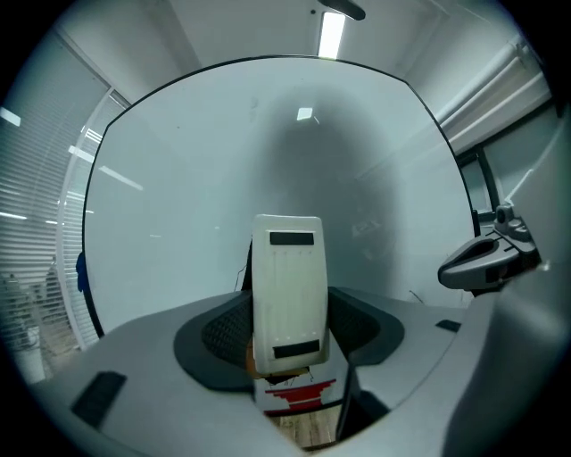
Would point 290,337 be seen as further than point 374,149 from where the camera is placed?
No

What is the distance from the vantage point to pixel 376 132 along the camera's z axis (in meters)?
0.221

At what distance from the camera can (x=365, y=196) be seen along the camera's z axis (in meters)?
0.204

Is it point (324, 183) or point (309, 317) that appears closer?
point (309, 317)

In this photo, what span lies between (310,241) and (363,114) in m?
0.332

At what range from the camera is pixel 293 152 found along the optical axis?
20.0 cm

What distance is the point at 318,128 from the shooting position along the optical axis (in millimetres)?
209

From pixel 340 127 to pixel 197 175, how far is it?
27.1 centimetres

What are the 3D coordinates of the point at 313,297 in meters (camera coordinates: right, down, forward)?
(0.019, 0.048, 0.086)

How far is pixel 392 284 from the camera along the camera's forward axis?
194 millimetres

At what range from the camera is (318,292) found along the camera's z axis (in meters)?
0.088

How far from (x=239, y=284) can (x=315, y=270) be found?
12.9 centimetres

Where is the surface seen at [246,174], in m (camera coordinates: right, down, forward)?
(-0.060, -0.081, 0.191)

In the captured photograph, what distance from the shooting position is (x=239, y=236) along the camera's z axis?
18.2 cm

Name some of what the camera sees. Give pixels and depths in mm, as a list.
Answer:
- whiteboard (267, 160): 195 mm
- eraser (287, 291): 86 mm

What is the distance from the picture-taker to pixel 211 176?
186mm

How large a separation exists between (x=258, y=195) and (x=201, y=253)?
0.392 ft
